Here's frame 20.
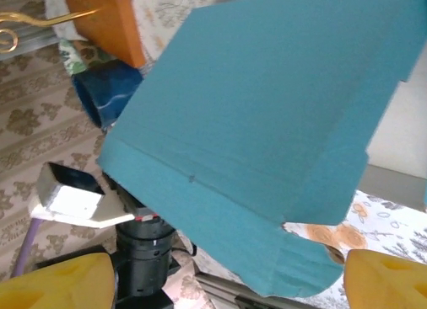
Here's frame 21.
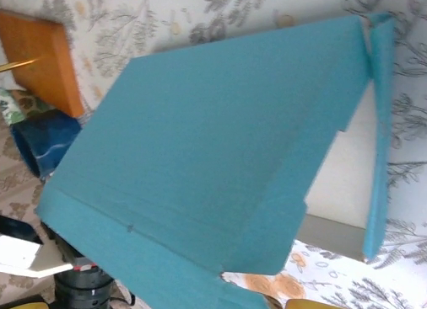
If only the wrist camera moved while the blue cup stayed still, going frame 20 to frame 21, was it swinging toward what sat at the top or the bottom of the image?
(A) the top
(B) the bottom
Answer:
(A)
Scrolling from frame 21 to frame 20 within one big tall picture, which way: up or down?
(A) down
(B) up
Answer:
(A)
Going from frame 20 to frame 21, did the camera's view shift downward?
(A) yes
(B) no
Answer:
(B)
